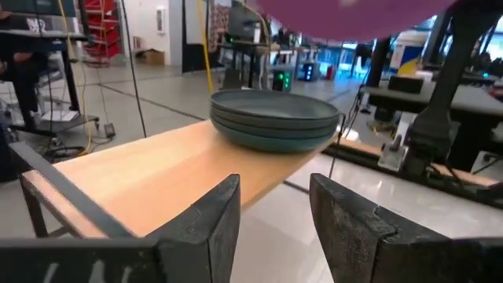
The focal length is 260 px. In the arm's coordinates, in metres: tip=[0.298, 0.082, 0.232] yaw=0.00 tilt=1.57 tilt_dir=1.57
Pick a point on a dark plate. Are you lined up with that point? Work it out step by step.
Dark plate: at (280, 145)
Going straight down, the gripper lands: below the image
Gap right in the image ≈ 0.030 m
Gap up in the image ≈ 0.216 m
Image right, in the arm's axes = (cos(yaw), sin(yaw)) = (cos(0.00), sin(0.00)) = (1.000, 0.000)
Image up, in the arm's axes = (-sin(yaw), cos(yaw)) = (0.000, 1.000)
Move = gap right × image right + gap up × image up = 0.030 × (1.000, 0.000) + 0.216 × (0.000, 1.000) = (0.030, 0.216) m
Goal = tip + move = (0.298, 0.082) + (0.030, 0.216) = (0.328, 0.298) m
Distance to move = √(0.030² + 0.216²) = 0.218 m
Lined up (within 0.02 m)? 0.218 ≥ 0.02, so no
